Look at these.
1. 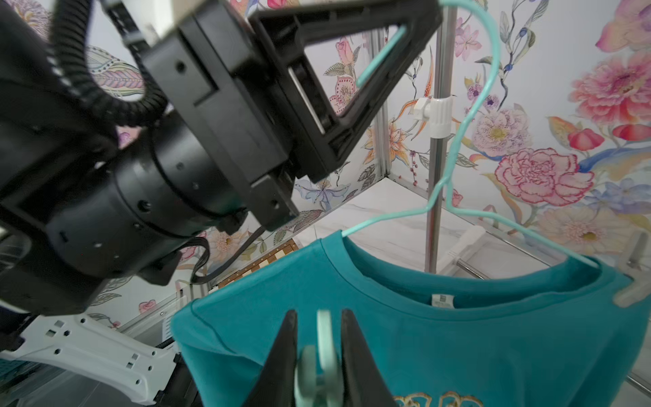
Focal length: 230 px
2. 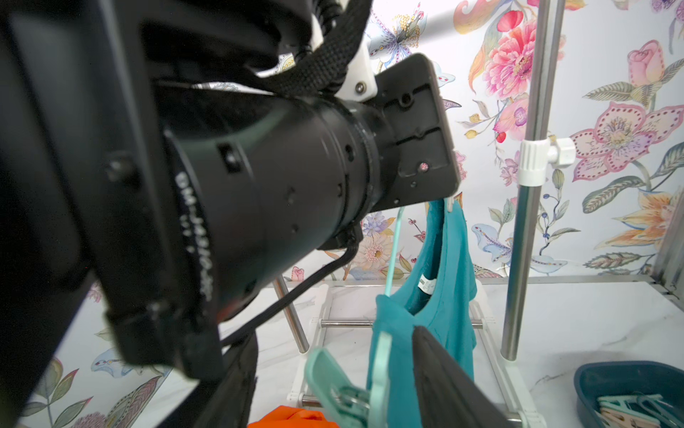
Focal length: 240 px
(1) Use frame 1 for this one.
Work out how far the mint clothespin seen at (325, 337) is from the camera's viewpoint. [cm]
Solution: 7.9
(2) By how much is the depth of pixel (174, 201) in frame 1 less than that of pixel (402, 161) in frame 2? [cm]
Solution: 2.9
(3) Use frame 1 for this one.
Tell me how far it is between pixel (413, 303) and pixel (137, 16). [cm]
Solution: 22.6
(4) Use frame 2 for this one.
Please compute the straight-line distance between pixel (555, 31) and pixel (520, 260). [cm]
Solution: 25.7
